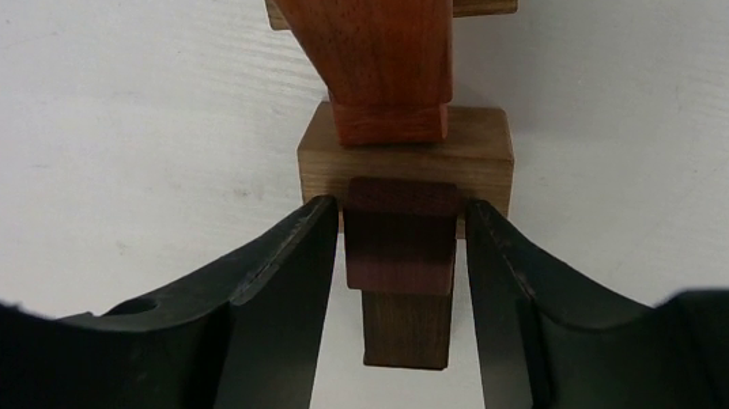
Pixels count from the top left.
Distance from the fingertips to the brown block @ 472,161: 2.5 centimetres.
